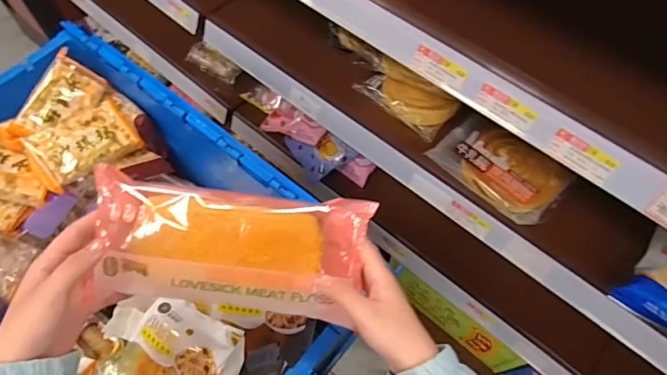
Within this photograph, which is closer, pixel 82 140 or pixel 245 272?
pixel 245 272

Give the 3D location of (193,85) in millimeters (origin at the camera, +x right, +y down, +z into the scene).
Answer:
(-355, -260, 1134)

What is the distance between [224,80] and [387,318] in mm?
899

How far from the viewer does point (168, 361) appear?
19.14 inches

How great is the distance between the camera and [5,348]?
1.021 feet

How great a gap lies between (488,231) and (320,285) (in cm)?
36.4

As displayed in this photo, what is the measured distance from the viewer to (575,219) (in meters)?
0.62

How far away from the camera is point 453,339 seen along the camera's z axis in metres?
1.08

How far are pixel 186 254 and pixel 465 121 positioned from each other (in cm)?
48.0

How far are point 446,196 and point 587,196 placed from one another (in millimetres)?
195

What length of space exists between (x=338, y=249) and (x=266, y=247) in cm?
6.3

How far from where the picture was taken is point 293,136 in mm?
974

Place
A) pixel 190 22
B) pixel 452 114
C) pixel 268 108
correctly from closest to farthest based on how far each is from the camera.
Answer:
pixel 452 114 < pixel 190 22 < pixel 268 108

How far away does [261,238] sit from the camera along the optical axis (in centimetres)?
37.9

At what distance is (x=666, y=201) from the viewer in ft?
1.36

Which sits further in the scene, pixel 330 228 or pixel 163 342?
pixel 163 342

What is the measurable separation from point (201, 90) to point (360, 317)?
36.53 inches

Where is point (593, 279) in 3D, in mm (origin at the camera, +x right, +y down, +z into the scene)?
(341, 121, 586)

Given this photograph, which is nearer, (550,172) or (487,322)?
(550,172)

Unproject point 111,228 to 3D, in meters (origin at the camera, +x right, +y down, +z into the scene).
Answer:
(-0.183, 0.034, 0.368)

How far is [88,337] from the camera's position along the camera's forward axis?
609 mm

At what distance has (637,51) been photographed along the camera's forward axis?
462 millimetres

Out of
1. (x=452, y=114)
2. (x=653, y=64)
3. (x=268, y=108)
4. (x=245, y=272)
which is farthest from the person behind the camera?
(x=268, y=108)
